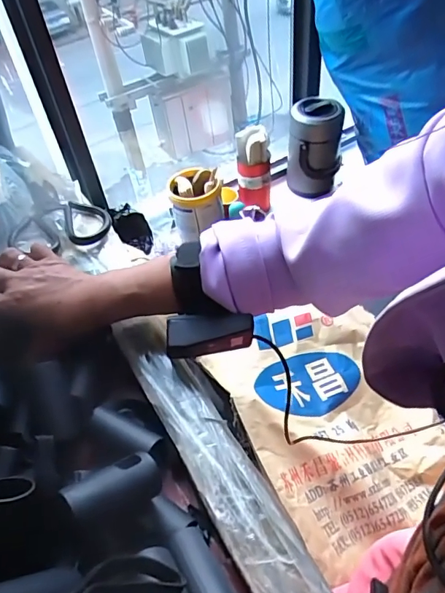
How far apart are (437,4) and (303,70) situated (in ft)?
1.25

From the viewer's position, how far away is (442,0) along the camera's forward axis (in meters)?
0.89

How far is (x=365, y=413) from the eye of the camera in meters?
1.02

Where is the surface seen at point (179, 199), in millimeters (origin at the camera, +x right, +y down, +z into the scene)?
(-102, -228, 1074)

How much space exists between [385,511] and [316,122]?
2.958 feet

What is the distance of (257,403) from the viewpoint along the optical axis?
902 millimetres

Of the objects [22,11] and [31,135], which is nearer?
[22,11]

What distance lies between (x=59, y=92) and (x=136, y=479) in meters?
0.92

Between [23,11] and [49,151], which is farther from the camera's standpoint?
[49,151]

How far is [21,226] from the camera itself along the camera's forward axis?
0.50 m

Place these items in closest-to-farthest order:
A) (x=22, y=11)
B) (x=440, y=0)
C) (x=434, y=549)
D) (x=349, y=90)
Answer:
(x=434, y=549), (x=22, y=11), (x=440, y=0), (x=349, y=90)

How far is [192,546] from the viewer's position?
0.937 ft

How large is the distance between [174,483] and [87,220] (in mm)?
306

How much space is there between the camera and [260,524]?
11.92 inches

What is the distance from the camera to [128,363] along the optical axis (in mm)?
403

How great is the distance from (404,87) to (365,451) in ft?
2.59

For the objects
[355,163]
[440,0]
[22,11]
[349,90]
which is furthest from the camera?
[355,163]

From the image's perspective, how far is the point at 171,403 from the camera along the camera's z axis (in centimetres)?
36.0

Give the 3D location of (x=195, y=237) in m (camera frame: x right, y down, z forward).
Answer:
(-0.067, -0.144, 1.126)

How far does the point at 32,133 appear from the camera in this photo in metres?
1.01

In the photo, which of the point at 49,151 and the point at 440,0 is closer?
the point at 440,0

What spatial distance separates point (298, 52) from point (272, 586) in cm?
123.4

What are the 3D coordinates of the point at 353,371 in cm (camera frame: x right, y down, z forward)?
(30.2, 17.2, 105.6)
